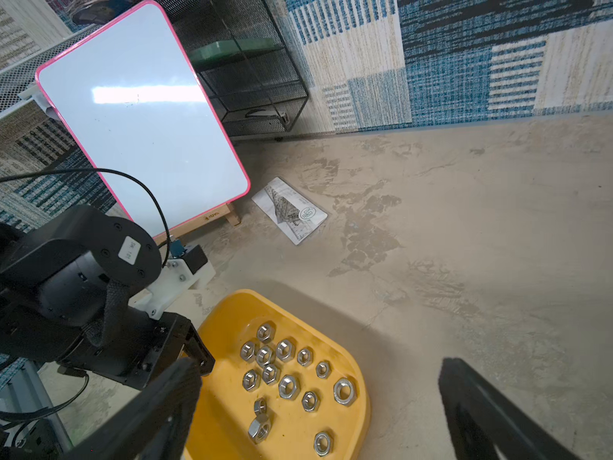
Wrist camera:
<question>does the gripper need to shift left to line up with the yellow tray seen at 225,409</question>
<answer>yes</answer>
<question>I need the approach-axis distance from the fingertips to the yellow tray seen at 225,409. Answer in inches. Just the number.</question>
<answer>5.6</answer>
